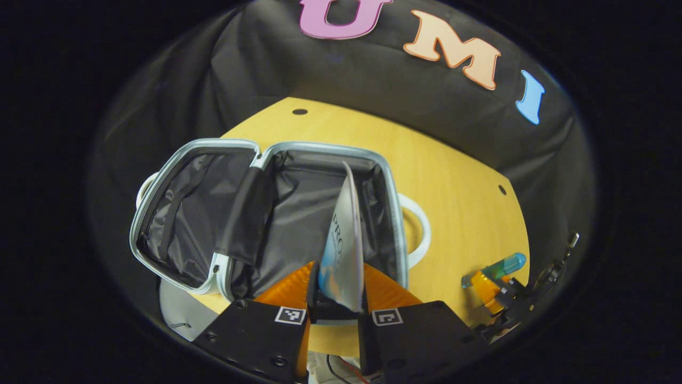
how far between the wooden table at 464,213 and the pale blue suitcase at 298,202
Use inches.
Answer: 15.6
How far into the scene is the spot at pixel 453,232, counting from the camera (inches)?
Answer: 12.4
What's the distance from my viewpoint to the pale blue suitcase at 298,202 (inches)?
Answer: 11.5
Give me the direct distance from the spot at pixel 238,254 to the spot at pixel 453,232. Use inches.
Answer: 15.9
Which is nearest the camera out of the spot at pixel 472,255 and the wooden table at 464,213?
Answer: spot at pixel 472,255
